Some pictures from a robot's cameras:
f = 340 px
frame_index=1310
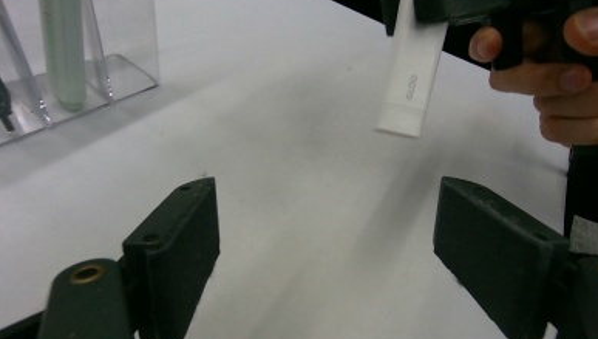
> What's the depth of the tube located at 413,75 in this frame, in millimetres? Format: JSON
{"estimate_mm": 154}
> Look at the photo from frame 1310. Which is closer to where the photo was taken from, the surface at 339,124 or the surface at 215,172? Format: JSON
{"estimate": "surface at 215,172"}
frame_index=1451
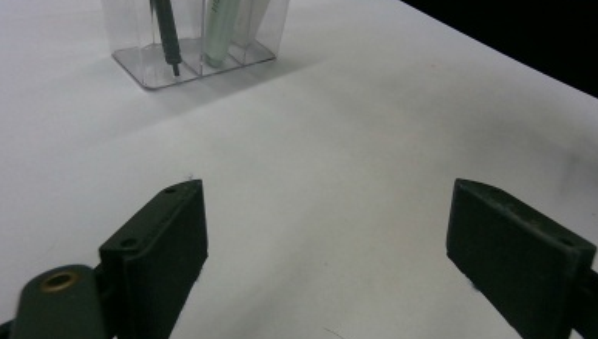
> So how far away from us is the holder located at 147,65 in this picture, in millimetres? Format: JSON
{"estimate_mm": 222}
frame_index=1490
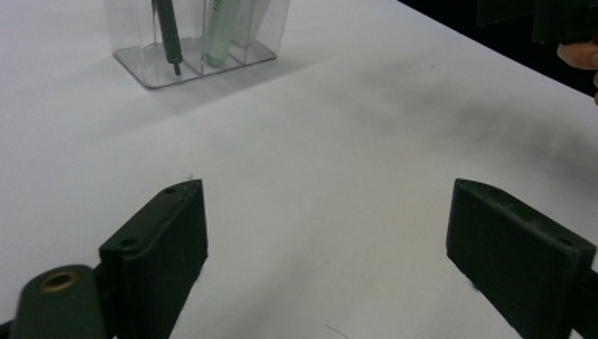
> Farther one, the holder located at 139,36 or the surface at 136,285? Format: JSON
{"estimate": "holder located at 139,36"}
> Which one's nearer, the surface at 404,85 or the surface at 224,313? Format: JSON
{"estimate": "surface at 224,313"}
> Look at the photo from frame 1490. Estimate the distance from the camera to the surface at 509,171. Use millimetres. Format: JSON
{"estimate_mm": 272}
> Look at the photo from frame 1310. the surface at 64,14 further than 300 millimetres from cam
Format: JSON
{"estimate": false}
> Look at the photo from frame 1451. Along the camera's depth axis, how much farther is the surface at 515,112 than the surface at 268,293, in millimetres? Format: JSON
{"estimate_mm": 195}
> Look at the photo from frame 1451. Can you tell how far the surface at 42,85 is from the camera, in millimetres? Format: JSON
{"estimate_mm": 215}
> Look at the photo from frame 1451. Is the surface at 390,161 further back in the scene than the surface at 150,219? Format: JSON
{"estimate": true}
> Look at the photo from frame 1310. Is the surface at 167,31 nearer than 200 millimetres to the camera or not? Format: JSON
{"estimate": false}
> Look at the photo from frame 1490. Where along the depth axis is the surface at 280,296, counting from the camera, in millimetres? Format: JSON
{"estimate_mm": 154}
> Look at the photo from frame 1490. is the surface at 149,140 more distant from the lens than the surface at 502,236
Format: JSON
{"estimate": true}
